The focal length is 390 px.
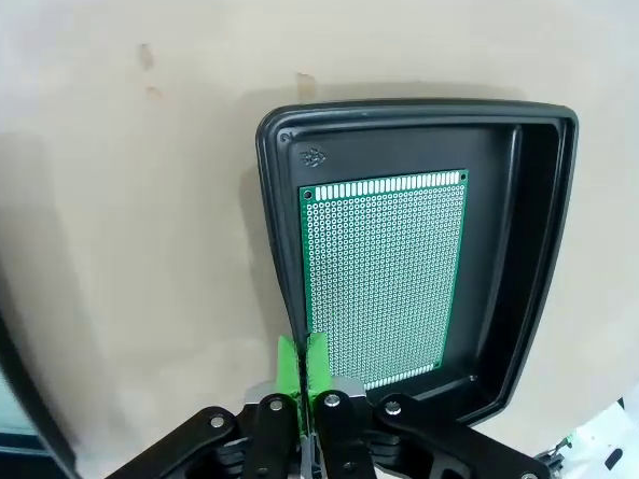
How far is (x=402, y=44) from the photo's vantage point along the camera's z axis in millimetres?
136

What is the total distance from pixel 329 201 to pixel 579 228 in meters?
0.18

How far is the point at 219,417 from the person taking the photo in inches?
3.76

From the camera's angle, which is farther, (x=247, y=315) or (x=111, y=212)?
(x=247, y=315)

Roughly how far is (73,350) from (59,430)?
0.198 ft

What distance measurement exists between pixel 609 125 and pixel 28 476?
0.41 meters

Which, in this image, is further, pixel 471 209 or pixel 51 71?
pixel 471 209

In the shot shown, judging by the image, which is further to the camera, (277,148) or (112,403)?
(112,403)

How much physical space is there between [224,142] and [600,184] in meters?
0.23

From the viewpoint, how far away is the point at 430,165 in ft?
0.48

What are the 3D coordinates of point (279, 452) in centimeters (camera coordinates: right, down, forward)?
(-0.9, 5.0, 8.2)

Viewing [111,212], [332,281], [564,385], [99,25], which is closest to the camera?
[99,25]

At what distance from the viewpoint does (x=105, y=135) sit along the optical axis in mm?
119

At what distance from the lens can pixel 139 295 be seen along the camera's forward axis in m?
0.15

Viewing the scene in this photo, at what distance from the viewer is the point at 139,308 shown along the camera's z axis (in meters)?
0.15

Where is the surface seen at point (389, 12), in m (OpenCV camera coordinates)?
(0.027, -0.087, 0.129)

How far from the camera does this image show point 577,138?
0.449 ft

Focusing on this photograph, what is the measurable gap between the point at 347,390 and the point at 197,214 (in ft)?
0.27

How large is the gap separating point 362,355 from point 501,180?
103 mm

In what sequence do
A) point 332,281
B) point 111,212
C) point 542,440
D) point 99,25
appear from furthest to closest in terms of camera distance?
point 542,440 → point 332,281 → point 111,212 → point 99,25

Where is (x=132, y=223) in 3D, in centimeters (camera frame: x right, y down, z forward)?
(-7.0, -0.6, 13.5)

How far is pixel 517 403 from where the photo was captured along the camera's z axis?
27.7cm

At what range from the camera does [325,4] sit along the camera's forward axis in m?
0.12
